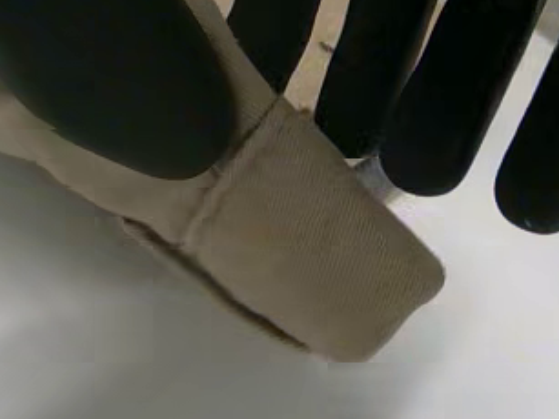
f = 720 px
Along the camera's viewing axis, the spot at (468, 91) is 5.0 inches out.
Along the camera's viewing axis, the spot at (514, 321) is 11.3 inches out.
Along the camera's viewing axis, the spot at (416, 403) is 9.1 inches out.
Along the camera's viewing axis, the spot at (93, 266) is 8.3 inches out.
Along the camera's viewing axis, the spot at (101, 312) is 7.9 inches out.
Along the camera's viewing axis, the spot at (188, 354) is 8.0 inches out.
